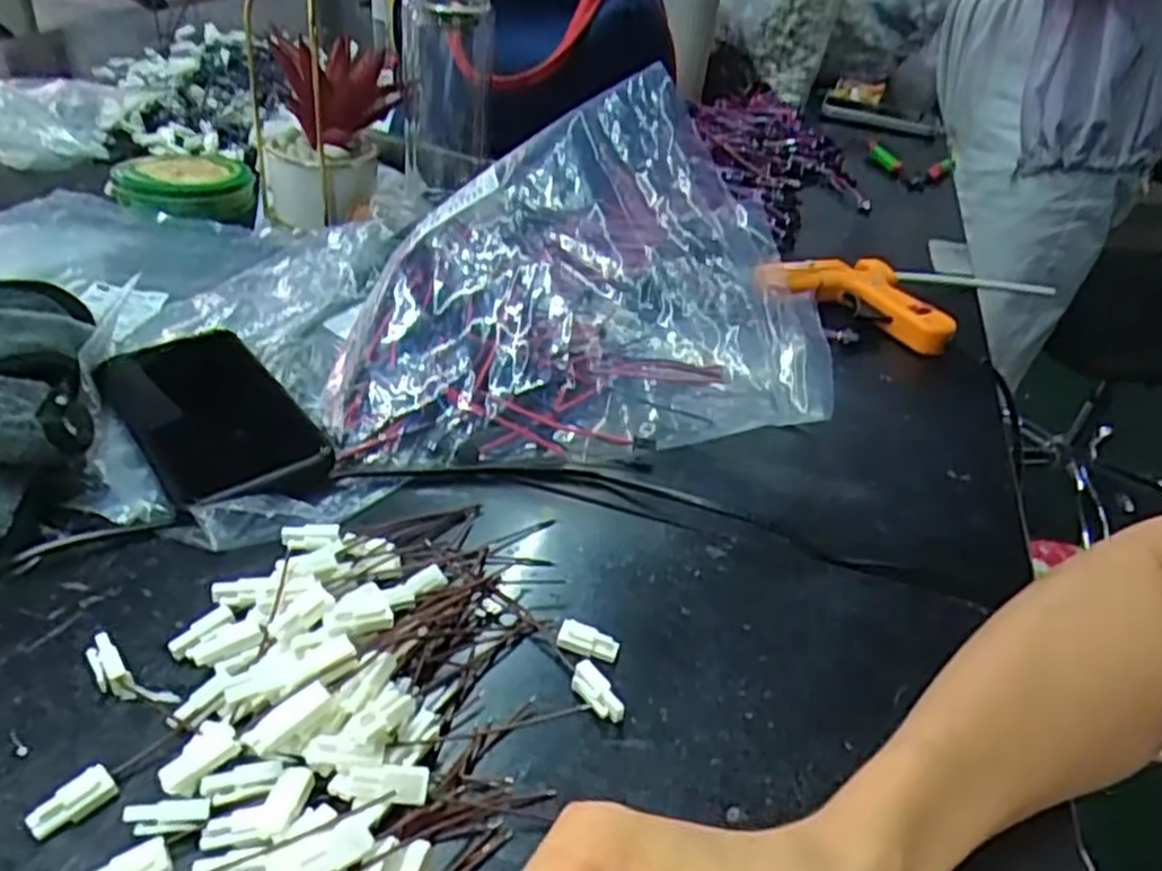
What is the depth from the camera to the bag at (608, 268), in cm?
45.4
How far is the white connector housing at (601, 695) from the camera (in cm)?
32.2
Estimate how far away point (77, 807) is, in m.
0.267
